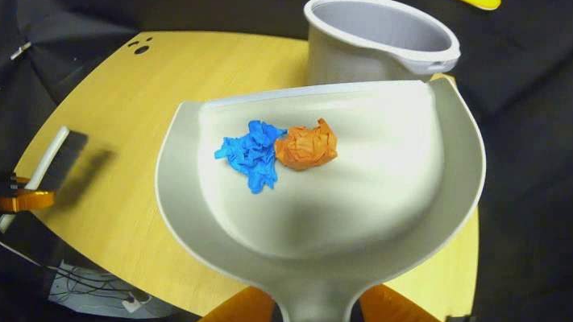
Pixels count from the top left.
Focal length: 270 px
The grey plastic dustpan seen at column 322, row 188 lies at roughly 15.5 cm from the camera.
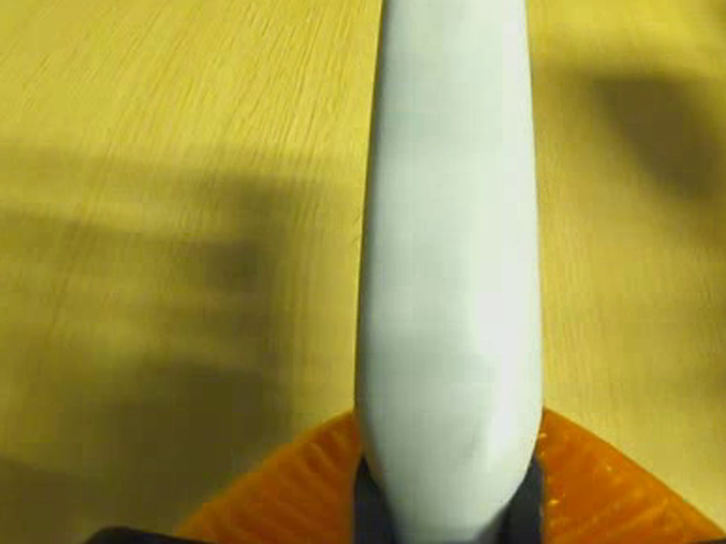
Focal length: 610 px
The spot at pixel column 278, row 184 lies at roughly 31.4 cm from the camera.
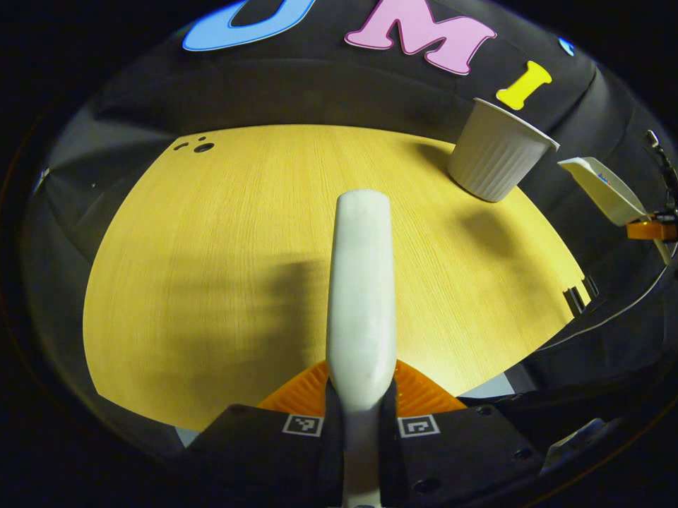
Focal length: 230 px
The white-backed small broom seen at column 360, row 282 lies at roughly 11.5 cm from the camera.
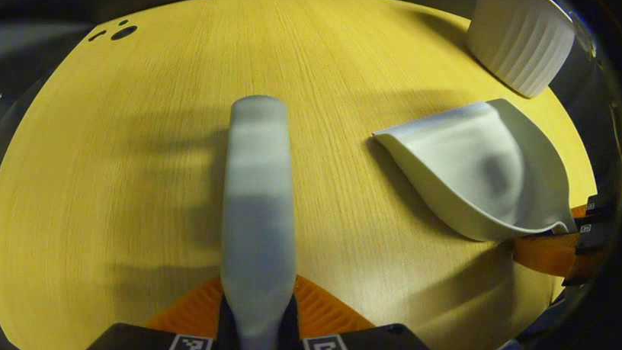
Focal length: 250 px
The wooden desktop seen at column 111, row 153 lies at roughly 16.4 cm from the camera.
